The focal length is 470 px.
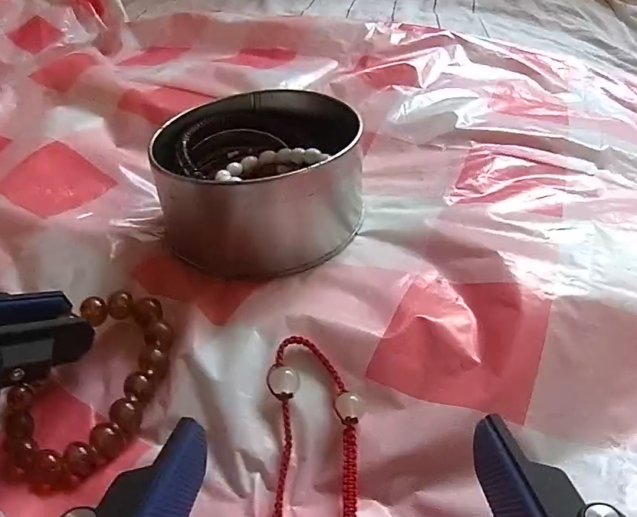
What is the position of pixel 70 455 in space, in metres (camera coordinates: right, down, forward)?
(-0.085, 0.064, 0.133)

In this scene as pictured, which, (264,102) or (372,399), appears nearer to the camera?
(372,399)

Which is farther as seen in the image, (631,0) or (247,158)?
(631,0)

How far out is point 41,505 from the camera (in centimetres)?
12.3

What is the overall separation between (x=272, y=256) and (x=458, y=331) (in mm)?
82

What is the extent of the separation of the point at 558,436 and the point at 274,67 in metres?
0.327

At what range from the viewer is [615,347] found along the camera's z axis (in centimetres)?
14.3

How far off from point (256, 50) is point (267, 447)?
0.357 m

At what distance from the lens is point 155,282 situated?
19.4cm

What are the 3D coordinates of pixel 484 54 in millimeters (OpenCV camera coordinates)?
(138, -177, 359)

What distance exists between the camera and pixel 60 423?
147 millimetres

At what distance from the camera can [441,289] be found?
7.13 inches

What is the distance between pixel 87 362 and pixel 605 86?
1.410ft

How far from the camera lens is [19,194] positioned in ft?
0.701

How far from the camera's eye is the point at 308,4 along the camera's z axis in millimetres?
570

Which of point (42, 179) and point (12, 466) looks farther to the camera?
point (42, 179)

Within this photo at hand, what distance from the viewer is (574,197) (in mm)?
213
